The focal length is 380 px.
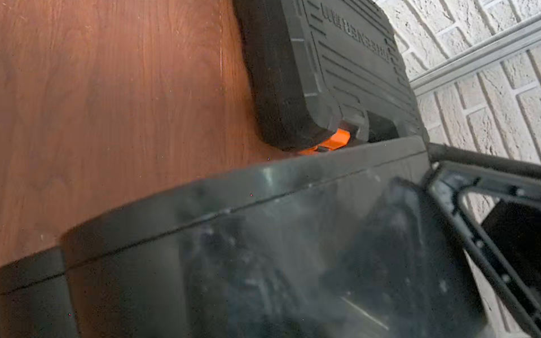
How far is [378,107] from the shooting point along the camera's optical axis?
0.511 meters

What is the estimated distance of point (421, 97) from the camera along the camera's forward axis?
2.997 feet

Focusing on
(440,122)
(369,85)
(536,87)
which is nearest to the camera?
(369,85)

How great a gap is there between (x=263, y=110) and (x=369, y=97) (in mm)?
161

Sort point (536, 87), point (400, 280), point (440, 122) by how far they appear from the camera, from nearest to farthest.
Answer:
point (400, 280), point (536, 87), point (440, 122)

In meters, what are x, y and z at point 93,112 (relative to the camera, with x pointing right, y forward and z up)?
(-0.127, 0.261, 0.038)

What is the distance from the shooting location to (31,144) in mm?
221

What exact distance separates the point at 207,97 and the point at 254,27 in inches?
4.42

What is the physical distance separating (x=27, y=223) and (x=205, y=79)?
202mm

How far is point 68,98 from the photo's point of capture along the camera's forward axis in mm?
248

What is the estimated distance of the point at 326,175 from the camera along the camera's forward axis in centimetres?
12.5

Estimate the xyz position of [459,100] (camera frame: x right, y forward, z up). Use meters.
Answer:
(0.405, 0.856, 0.140)

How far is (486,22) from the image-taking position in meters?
0.779

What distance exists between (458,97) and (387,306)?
0.837m

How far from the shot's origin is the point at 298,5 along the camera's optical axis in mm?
411

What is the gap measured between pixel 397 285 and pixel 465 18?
0.769 meters

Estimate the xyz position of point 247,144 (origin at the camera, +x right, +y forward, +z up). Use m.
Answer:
(-0.025, 0.380, 0.024)

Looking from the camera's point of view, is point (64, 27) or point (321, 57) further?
point (321, 57)

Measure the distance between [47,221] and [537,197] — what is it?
260mm

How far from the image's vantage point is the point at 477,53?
0.831 meters

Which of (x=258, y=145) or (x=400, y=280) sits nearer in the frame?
(x=400, y=280)

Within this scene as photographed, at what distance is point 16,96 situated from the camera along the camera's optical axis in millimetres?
222

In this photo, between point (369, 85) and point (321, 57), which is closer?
point (321, 57)
